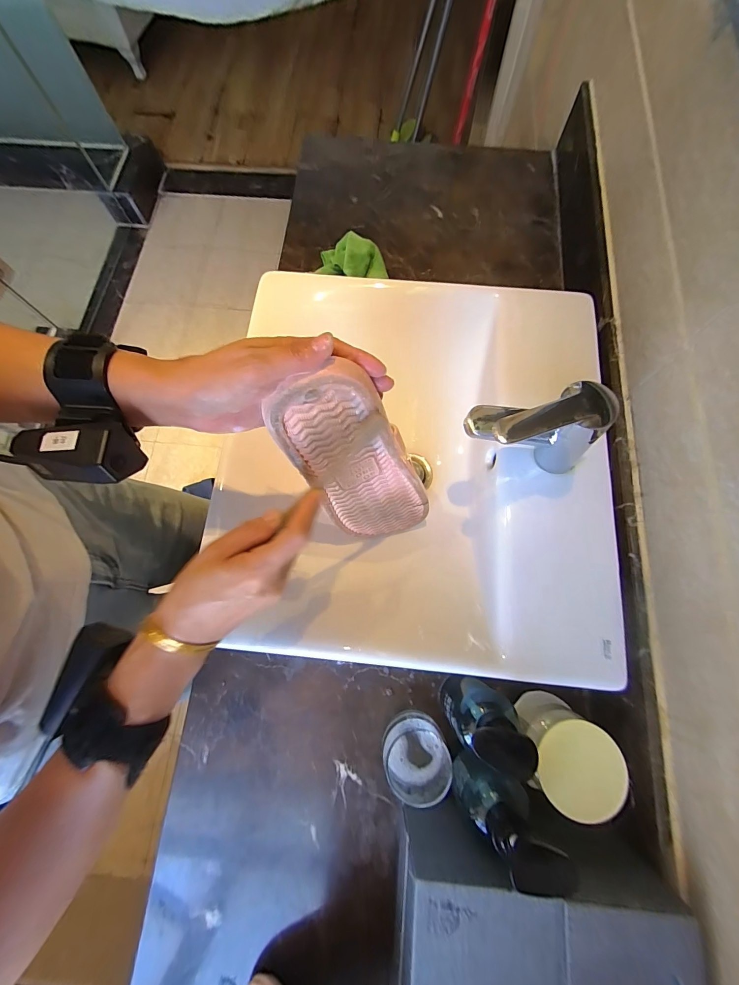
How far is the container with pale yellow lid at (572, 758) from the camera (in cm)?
38.2
